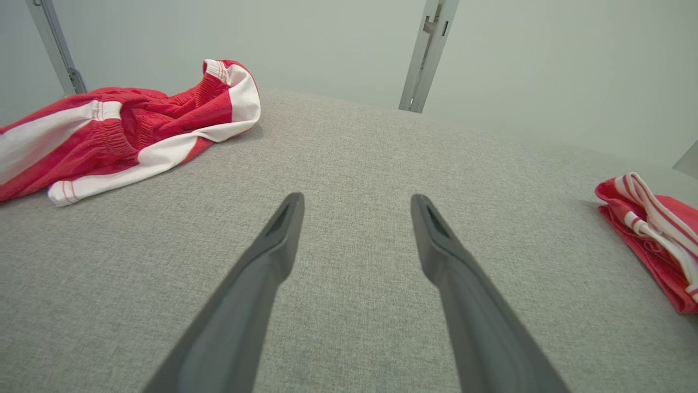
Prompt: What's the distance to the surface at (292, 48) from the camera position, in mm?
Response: 718 mm

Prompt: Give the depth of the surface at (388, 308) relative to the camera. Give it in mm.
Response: 183 mm

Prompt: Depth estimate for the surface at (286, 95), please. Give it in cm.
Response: 43.8 cm

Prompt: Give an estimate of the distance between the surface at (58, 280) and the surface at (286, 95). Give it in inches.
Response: 14.1 in

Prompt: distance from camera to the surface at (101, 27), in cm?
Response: 68.8 cm

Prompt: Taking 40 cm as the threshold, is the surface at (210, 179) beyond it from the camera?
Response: nope

